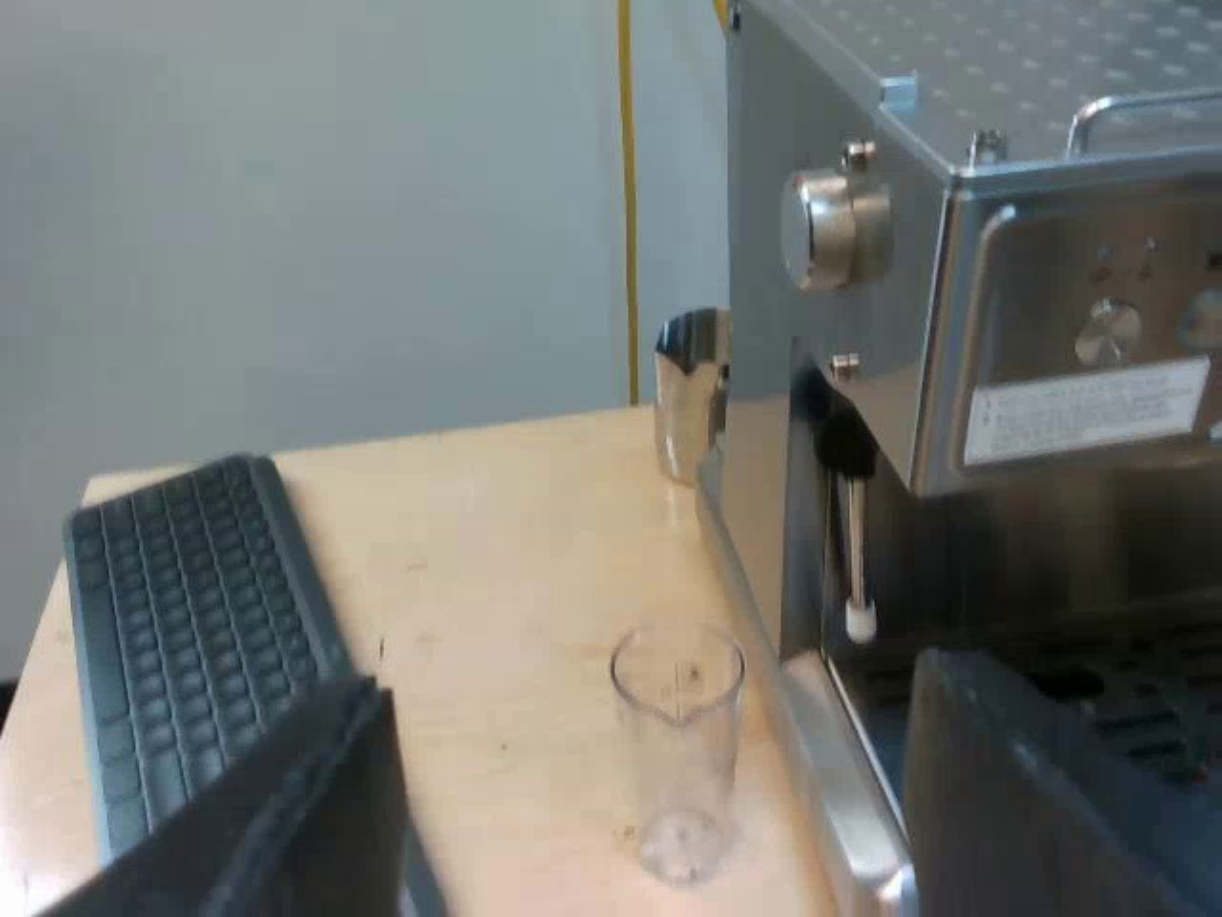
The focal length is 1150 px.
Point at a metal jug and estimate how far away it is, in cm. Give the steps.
Location: (688, 390)
Edge pixels: (693, 310), (693, 486)
Size in the image = 486 - 310 = 176 px
Real size ≈ 10.9 cm
Depth = focal length × real size / size in the image = 1150 × 10.9 / 176 = 71.2 cm
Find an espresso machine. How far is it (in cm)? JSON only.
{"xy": [993, 249], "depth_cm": 29.2}
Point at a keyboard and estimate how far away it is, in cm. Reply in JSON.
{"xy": [191, 619], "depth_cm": 63.3}
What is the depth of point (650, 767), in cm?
45.6
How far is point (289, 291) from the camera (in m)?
1.030
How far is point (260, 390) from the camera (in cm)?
107.8
